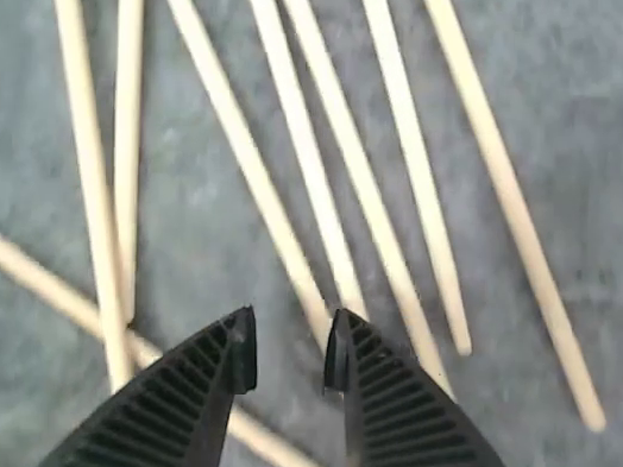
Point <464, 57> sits 0.15 metres from the camera.
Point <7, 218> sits 0.14 metres from the camera.
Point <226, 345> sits 0.12 metres from the camera.
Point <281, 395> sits 0.15 metres from the camera.
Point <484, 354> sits 0.16 metres from the camera.
